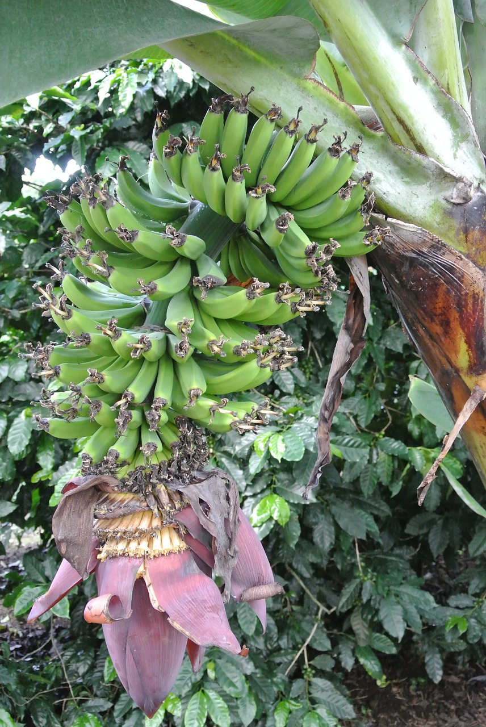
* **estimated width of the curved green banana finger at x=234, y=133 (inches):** 1.3
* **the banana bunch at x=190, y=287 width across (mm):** 413
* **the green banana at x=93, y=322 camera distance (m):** 1.006
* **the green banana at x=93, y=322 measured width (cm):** 2.9
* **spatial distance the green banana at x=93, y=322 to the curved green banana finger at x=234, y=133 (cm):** 32.6
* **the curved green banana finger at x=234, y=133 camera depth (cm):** 100.1
